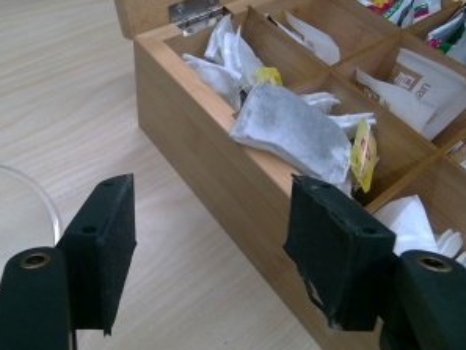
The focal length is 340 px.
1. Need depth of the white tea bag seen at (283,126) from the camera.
About 5.9 inches from the camera.
